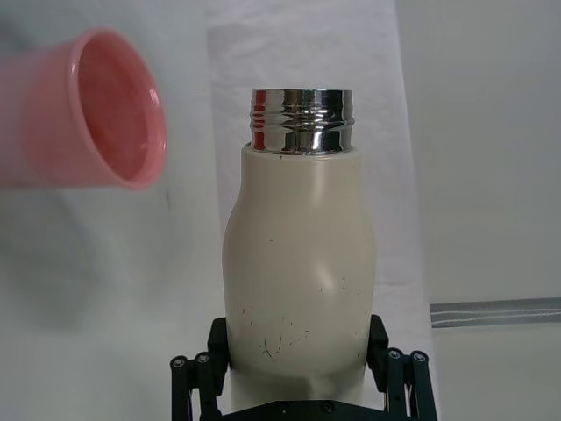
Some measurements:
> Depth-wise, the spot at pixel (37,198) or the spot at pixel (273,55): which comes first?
The spot at pixel (37,198).
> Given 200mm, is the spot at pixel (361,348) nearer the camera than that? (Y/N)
Y.
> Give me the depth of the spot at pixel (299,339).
133mm.
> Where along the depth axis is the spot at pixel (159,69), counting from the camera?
362mm.
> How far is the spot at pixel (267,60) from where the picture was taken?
583mm.
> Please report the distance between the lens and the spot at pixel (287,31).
582mm.
